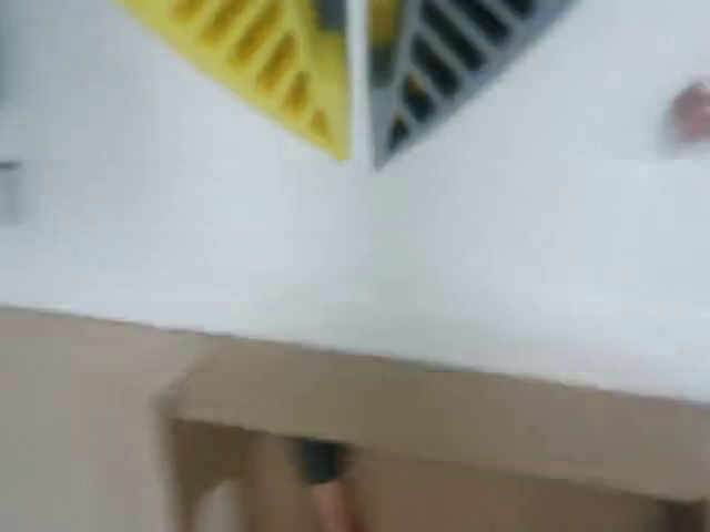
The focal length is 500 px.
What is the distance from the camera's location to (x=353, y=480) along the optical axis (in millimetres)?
278

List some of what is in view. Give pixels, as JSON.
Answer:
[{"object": "box", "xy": [445, 410]}]
